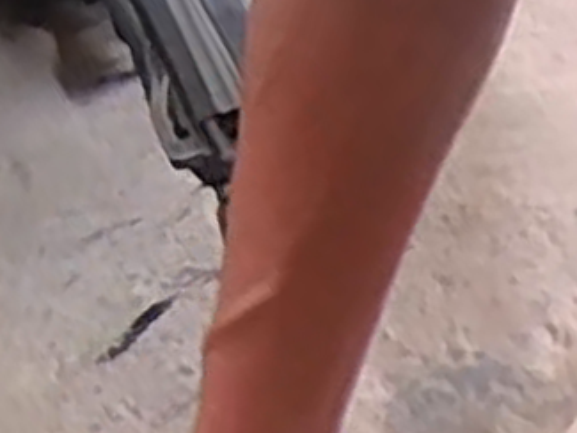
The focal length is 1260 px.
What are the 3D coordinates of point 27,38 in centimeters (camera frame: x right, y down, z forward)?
(-16.5, -11.3, 78.6)

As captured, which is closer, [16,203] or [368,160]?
[368,160]

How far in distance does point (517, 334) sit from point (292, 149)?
27.6cm

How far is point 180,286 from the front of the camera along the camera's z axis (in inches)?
26.29

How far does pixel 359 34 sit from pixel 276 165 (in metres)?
0.051

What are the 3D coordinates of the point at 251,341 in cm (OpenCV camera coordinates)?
(-1.2, 4.1, 41.7)

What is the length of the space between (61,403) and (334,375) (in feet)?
0.744

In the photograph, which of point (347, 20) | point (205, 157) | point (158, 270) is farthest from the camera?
point (158, 270)

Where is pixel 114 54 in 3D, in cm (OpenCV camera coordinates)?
(-11.1, -10.4, 79.9)

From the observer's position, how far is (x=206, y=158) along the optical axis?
59.0 cm

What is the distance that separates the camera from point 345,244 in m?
0.416

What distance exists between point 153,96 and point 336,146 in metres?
0.208

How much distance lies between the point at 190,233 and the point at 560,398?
213 millimetres

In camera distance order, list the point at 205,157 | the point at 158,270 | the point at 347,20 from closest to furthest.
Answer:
the point at 347,20 → the point at 205,157 → the point at 158,270

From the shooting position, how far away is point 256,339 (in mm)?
417

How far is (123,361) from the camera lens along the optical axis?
633 millimetres

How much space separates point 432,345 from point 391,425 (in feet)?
0.175

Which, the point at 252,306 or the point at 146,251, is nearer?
the point at 252,306

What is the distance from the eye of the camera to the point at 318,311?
0.420 metres

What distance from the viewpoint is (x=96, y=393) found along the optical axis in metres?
0.614

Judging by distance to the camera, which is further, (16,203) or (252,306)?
(16,203)

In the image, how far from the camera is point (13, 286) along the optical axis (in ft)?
2.185

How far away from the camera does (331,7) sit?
0.392 metres
